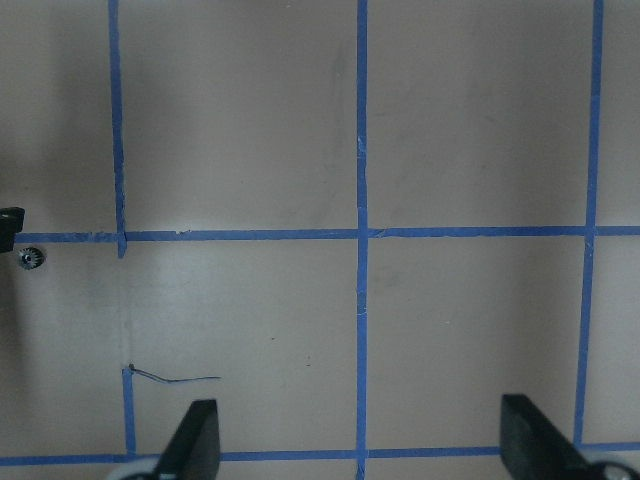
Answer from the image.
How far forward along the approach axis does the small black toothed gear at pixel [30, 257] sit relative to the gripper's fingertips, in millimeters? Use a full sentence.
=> Depth-wise, along the approach, the small black toothed gear at pixel [30, 257] lies in front of the fingers by 314 mm.
